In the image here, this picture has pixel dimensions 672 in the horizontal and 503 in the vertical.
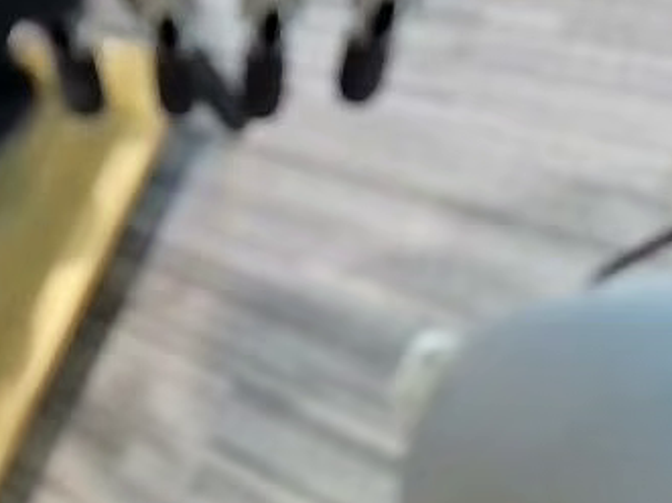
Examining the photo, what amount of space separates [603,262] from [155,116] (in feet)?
1.301

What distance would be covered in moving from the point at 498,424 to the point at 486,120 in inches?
19.30

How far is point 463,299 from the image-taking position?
56.7 cm

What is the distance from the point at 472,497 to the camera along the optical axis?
0.154 metres

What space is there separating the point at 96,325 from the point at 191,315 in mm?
106

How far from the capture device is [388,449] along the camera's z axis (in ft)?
1.772

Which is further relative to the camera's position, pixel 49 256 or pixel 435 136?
pixel 435 136

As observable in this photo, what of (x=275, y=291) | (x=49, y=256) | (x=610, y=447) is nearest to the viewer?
(x=610, y=447)

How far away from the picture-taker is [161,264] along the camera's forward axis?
0.631 m

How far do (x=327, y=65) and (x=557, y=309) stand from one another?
53.9 cm

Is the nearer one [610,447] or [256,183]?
[610,447]

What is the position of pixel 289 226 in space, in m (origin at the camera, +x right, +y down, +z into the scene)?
(-0.045, -0.025, 0.616)

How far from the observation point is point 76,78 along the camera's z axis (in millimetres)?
147

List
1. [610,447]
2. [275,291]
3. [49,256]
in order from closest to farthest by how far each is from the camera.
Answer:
[610,447], [49,256], [275,291]

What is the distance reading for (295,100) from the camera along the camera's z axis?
65.6 cm

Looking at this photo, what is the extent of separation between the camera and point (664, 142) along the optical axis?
0.574 m

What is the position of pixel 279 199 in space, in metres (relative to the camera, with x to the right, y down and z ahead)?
(-0.056, -0.051, 0.626)

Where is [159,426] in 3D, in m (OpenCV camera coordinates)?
(-0.163, 0.162, 0.579)

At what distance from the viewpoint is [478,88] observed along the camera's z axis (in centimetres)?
62.1

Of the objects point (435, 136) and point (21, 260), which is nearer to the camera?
point (21, 260)

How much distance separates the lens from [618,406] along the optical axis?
0.464 ft

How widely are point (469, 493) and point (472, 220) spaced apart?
1.466 ft

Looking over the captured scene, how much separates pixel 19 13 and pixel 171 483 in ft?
1.831
